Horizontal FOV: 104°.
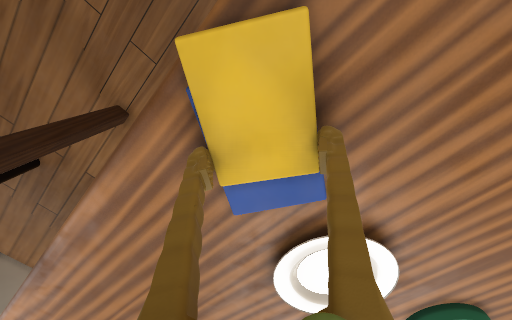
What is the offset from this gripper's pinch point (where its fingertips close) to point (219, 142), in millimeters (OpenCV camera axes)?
(-36, -6, -9)

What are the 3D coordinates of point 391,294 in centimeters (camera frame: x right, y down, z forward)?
(17.4, 17.3, 26.0)

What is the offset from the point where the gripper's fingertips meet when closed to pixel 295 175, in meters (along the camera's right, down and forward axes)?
(0.028, 0.022, 0.001)

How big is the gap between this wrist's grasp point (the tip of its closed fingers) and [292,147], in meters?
0.025

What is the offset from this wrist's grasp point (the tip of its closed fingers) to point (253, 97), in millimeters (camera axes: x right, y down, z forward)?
(-8, -37, -25)

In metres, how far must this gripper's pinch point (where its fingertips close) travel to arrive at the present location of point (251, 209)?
0.066

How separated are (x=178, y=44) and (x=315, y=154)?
12.8cm

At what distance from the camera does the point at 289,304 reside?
25.5cm

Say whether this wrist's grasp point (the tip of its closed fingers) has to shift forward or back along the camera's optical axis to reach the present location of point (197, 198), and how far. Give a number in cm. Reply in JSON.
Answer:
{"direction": "back", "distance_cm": 6.1}

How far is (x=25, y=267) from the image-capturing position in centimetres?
150.3

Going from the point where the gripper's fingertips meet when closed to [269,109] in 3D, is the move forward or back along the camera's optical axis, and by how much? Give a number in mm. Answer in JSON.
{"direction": "back", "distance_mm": 22}

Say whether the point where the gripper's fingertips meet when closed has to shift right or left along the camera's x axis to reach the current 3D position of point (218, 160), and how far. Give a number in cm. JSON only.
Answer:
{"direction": "left", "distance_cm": 3.8}

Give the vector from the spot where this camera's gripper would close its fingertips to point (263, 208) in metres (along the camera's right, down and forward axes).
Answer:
(0.001, 0.057, 0.028)

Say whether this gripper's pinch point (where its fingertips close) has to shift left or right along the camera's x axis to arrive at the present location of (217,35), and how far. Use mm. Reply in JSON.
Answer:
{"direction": "left", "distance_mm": 32}

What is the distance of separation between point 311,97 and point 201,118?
0.276 feet

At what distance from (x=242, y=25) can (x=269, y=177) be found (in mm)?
114

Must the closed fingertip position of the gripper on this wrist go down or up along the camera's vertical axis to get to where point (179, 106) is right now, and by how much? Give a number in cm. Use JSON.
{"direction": "up", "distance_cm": 3.6}

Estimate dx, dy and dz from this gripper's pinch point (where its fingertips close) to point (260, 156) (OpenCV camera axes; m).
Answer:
(-0.003, 0.006, -0.005)

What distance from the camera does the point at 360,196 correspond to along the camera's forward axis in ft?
0.652

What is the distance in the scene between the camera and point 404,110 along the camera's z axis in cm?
16.2
